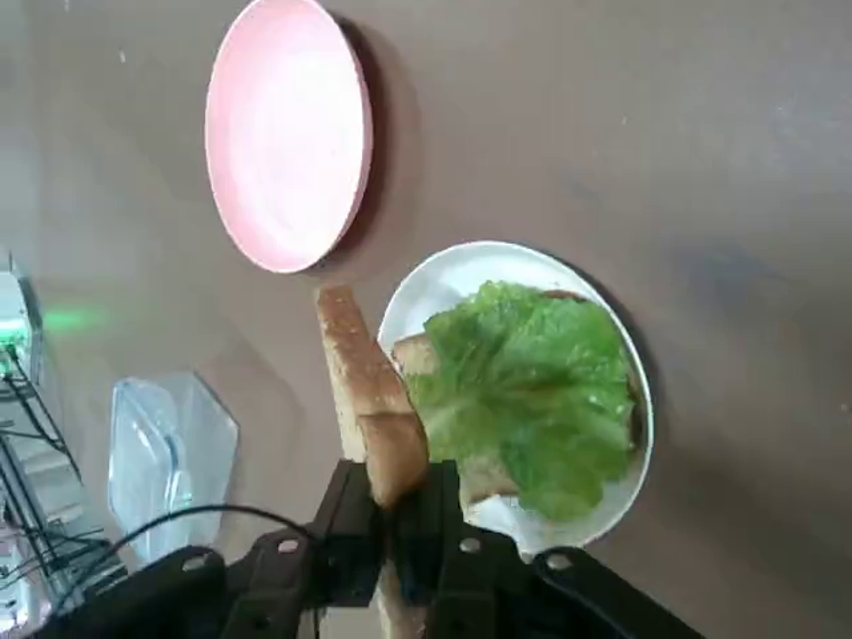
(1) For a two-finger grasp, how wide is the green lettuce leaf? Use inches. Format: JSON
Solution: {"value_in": 4.3}
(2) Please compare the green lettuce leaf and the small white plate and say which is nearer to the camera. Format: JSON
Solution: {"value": "green lettuce leaf"}
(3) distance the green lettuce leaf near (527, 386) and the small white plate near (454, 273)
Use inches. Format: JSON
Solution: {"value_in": 3.6}
